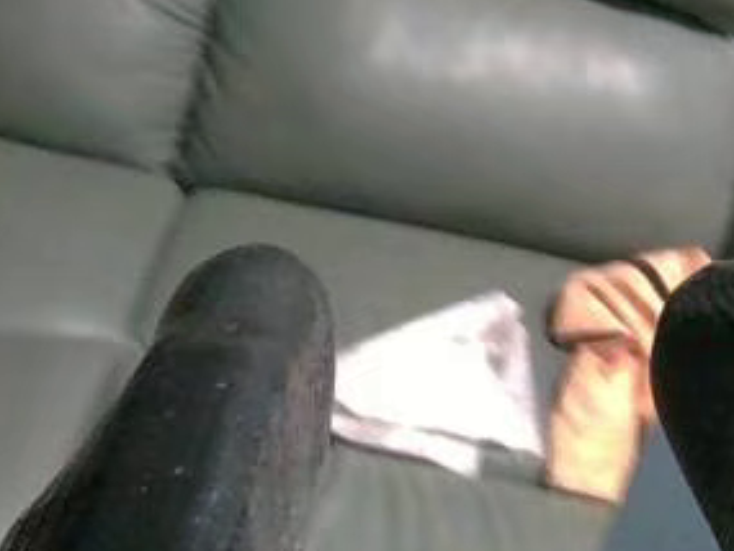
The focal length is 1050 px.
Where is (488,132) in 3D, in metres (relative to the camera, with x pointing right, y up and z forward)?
(0.107, 0.125, 0.901)

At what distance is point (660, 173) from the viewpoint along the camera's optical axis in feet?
3.070

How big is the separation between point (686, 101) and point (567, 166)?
5.28 inches

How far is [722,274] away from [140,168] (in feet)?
2.790

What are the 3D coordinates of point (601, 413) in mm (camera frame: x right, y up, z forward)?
(171, -99, 754)

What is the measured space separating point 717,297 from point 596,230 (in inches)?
34.04

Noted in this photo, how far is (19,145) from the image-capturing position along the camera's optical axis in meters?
0.878

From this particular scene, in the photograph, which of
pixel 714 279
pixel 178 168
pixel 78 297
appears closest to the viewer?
pixel 714 279

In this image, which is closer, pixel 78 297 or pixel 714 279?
pixel 714 279

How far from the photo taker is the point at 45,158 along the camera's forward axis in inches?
34.38

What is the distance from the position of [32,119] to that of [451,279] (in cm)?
37.4

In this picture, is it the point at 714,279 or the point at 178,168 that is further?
the point at 178,168

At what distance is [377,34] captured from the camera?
0.894 m

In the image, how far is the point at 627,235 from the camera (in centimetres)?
94.2

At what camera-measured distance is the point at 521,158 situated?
90.8 centimetres

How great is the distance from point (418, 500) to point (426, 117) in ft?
1.219

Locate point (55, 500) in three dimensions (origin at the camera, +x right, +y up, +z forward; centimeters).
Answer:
(-1.9, -1.4, 6.5)

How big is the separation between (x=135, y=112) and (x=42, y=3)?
0.115 metres

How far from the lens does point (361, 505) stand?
62.0 cm

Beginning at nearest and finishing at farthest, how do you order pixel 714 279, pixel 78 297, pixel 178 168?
pixel 714 279
pixel 78 297
pixel 178 168

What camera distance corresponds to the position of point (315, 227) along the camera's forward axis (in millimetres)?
880

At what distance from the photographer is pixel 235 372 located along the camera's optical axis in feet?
0.242
